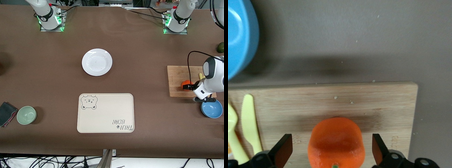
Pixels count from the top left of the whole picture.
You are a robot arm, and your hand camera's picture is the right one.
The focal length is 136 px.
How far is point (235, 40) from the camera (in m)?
0.161
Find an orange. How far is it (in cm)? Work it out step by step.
Pixel: (336, 140)
Endpoints: (309, 142), (363, 142)
Apparent size = 363 - 309 = 54 px
Physical size ~ 6.6 cm
Distance from the camera = focal length * physical size / apparent size = 136 * 6.6 / 54 = 16.6 cm
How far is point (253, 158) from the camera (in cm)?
10.4
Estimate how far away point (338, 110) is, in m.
0.196
